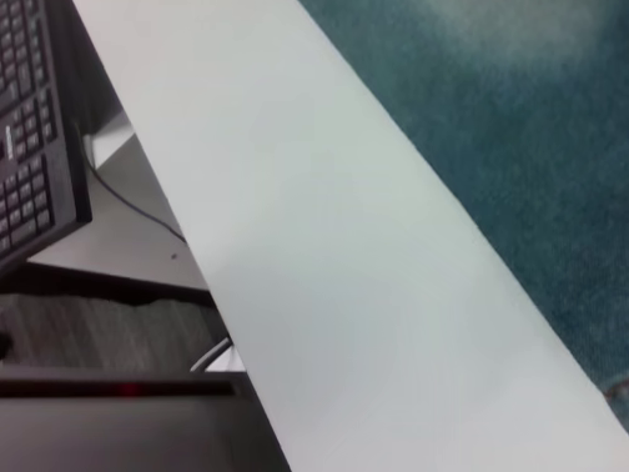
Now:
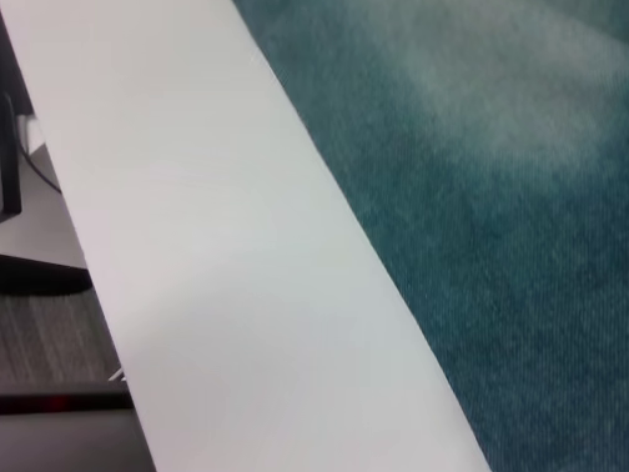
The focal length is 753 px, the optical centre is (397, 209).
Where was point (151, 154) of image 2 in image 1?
[221, 112]
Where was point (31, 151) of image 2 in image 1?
[98, 166]
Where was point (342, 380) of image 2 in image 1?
[403, 264]
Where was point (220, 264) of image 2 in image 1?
[289, 191]
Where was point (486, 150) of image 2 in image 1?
[504, 55]
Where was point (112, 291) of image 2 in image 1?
[200, 230]
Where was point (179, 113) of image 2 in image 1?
[241, 74]
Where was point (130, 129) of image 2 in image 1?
[200, 95]
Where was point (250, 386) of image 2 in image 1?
[326, 284]
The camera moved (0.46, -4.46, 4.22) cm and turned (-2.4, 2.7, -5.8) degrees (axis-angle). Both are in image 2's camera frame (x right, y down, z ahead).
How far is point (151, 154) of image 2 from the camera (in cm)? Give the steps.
Match in image 1: (221, 112)
Lens distortion: small
Corrected for the turn = (221, 112) rotated by (2.4, -2.7, 5.8) degrees = (194, 59)
Disparity in y = 59 - 154 = -95 px
Pixels from centre = 59 - 209 = -150 px
Depth = (focal length × move down - pixels from centre × move ahead) / disparity = (753 × (-4.46) - (-150) × 4.22) / (-95) = (-3358.38 - (-633)) / (-95) = -2725.38 / (-95) = 28.7 cm
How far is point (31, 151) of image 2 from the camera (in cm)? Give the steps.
Match in image 1: (98, 166)
Lens distortion: small
Corrected for the turn = (98, 166) rotated by (2.4, -2.7, 5.8) degrees = (62, 101)
Disparity in y = 101 - 151 = -50 px
Pixels from centre = 101 - 209 = -108 px
Depth = (focal length × move down - pixels from centre × move ahead) / disparity = (753 × (-4.46) - (-108) × 4.22) / (-50) = (-3358.38 - (-455.76)) / (-50) = -2902.62 / (-50) = 58.1 cm
